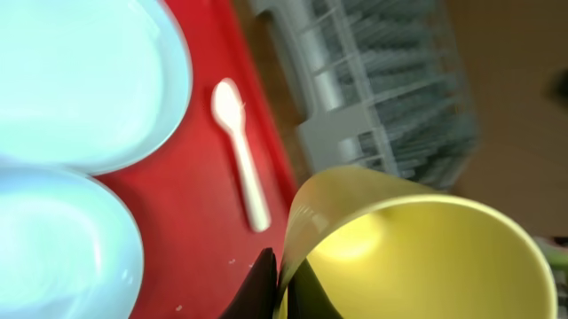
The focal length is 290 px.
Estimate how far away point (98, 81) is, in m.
0.222
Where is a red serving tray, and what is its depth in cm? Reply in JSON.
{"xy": [178, 190], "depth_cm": 25.1}
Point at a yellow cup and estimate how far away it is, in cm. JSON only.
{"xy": [417, 253], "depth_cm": 12.6}
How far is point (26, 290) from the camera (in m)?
0.171
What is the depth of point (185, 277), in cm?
24.0
